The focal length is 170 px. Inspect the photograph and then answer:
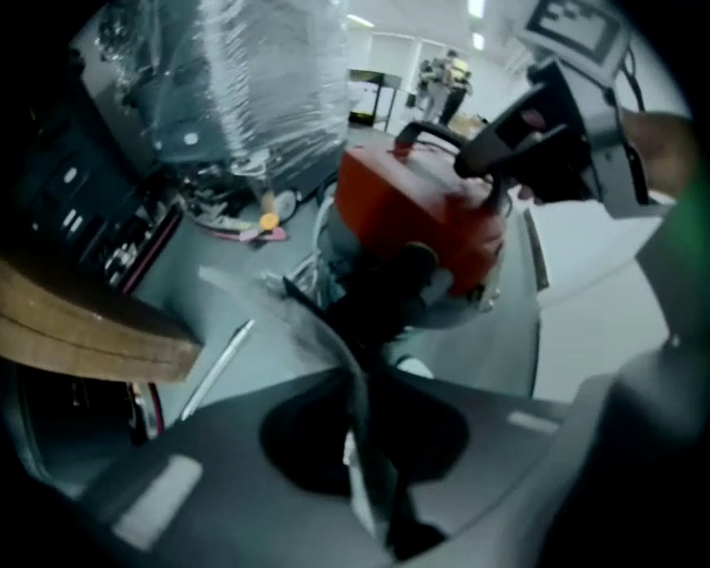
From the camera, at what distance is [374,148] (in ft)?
0.450

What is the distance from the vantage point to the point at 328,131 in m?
0.514

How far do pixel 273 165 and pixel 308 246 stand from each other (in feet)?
0.955

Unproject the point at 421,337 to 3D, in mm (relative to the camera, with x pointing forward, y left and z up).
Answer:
(470, -195, -160)

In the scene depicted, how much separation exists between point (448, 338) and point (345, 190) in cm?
52.2

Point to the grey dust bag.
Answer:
(322,333)

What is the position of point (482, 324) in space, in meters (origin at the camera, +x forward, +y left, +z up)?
(0.508, -0.451, -0.143)

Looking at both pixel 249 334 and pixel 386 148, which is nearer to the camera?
pixel 386 148

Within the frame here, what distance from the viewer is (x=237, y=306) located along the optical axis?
461 millimetres

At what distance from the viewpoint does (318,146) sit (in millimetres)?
529

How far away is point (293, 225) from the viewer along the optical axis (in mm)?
613

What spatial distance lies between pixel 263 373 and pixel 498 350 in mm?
778

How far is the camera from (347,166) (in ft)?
0.417

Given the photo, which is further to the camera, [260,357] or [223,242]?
[223,242]

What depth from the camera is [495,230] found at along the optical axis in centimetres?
11.1

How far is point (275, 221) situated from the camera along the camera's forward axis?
0.490 metres

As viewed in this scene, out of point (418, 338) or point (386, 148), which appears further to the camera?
point (418, 338)

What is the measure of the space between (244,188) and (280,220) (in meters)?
0.212
